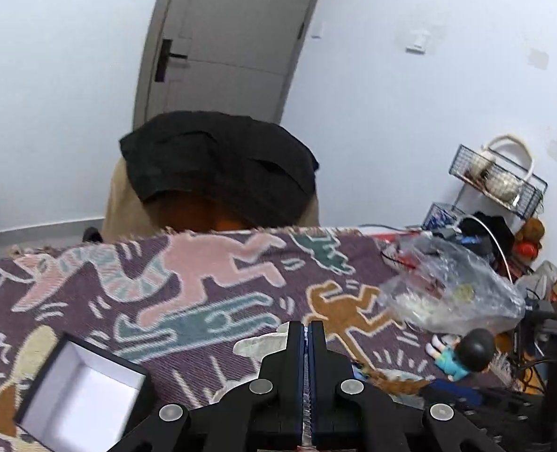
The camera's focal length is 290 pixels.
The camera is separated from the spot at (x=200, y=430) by 2.4 in.
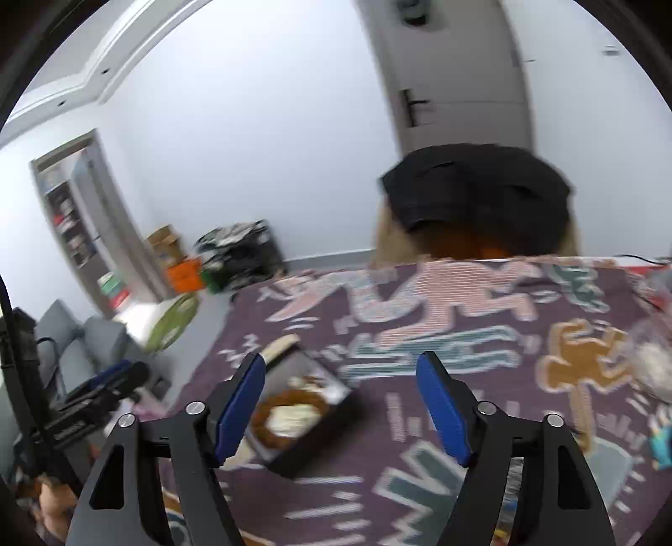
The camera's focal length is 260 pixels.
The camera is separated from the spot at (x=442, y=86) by 40.7 in.
